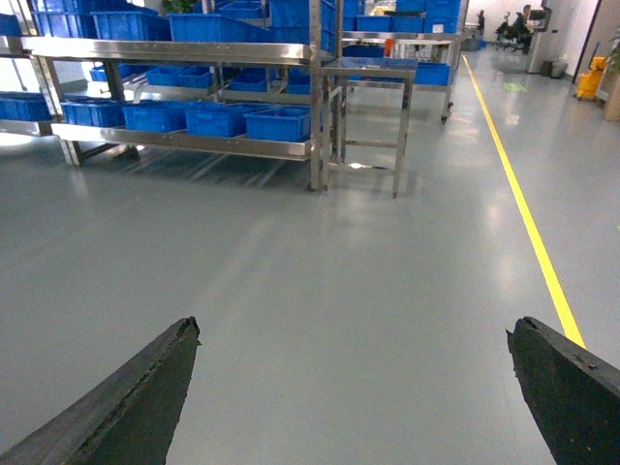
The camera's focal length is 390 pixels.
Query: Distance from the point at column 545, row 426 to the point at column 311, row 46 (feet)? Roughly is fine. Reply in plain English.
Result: Roughly 8 ft.
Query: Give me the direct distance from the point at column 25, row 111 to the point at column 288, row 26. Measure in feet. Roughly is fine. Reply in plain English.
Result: That's roughly 6 ft.
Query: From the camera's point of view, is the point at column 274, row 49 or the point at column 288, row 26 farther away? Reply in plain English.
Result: The point at column 288, row 26.
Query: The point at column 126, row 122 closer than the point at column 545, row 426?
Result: No.
